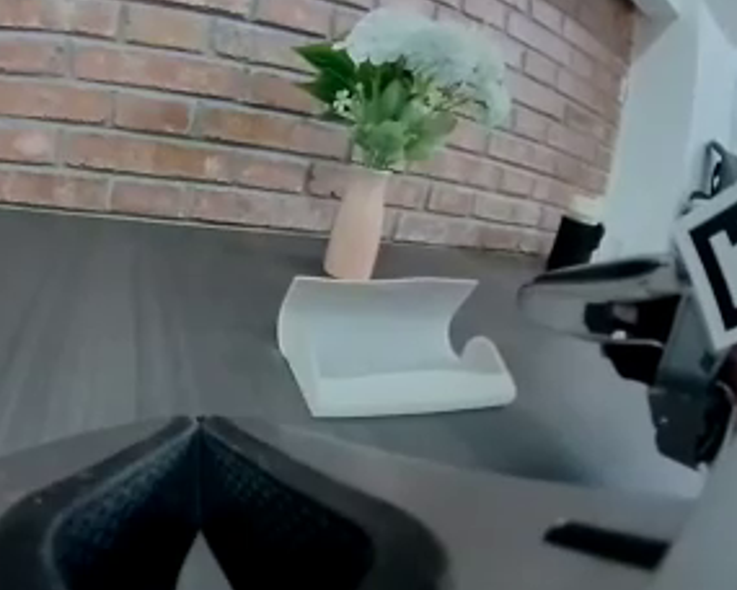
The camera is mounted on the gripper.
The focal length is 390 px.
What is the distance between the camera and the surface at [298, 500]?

7.5 centimetres

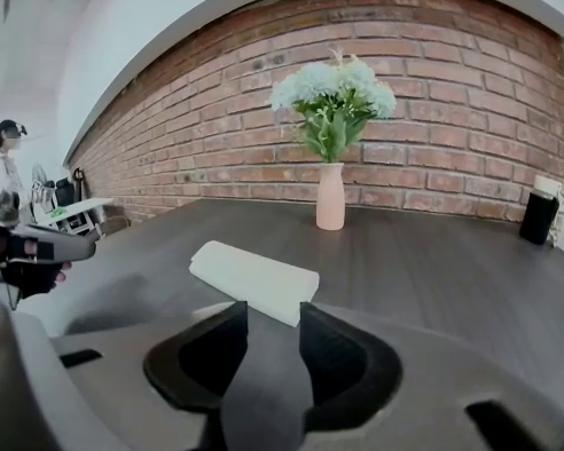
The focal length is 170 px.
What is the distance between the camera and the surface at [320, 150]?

27.5 centimetres

